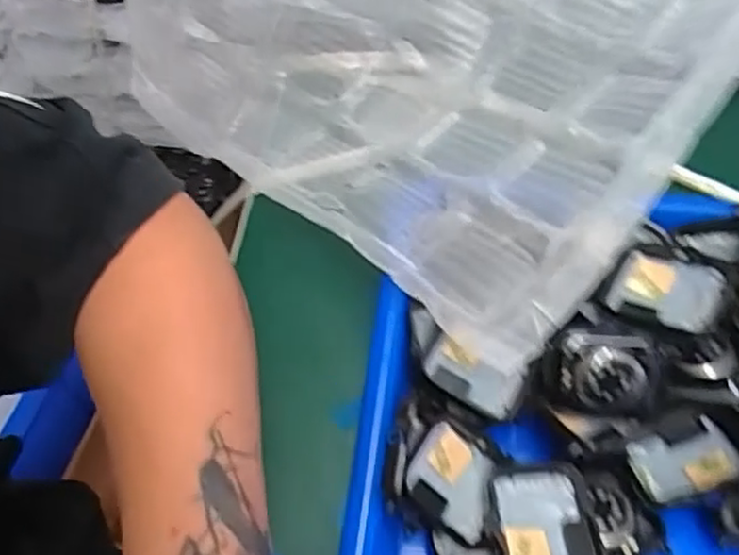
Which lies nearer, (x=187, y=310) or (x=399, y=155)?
(x=187, y=310)

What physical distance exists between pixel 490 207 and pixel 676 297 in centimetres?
8.2

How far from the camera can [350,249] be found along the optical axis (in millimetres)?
321

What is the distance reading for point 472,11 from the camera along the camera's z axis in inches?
14.87

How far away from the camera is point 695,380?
0.950ft

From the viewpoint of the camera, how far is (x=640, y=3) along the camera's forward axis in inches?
13.67

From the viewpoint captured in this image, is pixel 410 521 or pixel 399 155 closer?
pixel 410 521

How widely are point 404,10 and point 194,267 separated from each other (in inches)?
7.62

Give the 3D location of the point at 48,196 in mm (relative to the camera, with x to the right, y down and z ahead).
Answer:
(-128, -32, 273)

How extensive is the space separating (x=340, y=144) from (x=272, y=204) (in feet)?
0.181

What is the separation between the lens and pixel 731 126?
0.426 meters

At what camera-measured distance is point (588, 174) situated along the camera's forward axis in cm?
30.6

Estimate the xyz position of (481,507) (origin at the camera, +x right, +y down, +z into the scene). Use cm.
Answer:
(4.3, 8.8, 28.0)

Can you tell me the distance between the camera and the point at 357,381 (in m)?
0.313

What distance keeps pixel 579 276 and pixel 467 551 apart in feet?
0.367

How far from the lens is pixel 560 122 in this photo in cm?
33.3

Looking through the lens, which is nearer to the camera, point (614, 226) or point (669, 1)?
point (614, 226)

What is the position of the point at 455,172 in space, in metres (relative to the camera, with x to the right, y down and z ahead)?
(0.041, -0.051, 0.343)

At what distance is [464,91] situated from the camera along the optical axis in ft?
1.227

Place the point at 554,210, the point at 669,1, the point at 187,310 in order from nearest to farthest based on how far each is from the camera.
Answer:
1. the point at 187,310
2. the point at 554,210
3. the point at 669,1

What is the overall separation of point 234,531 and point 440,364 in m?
0.118

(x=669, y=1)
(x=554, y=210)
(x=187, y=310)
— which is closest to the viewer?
(x=187, y=310)
